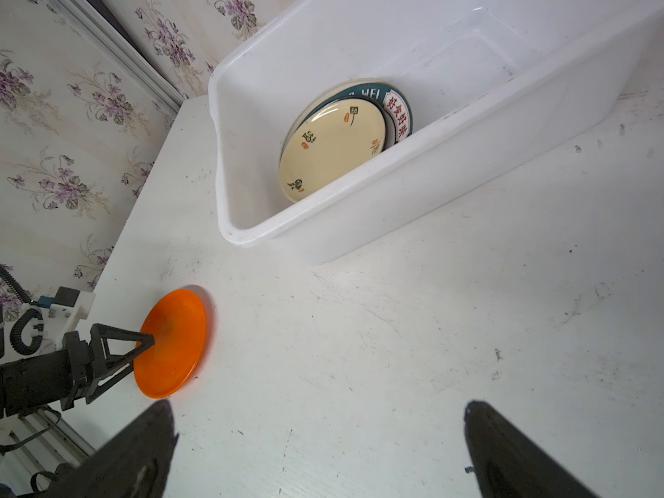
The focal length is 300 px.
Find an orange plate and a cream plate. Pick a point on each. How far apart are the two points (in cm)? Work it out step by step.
Orange plate: pixel (174, 323), depth ≈ 48.2 cm
Cream plate: pixel (339, 138), depth ≈ 40.8 cm
Offset in the image plane ≈ 36.0 cm
Depth offset = 48.2 - 40.8 = 7.4 cm
Distance = √(offset in the image plane² + depth offset²) = √(36.0² + 7.4²) = 36.8 cm
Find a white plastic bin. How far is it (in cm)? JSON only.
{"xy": [509, 58], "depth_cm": 39.1}
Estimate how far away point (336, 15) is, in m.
0.421
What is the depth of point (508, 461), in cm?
7.2
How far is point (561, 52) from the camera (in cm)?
20.9
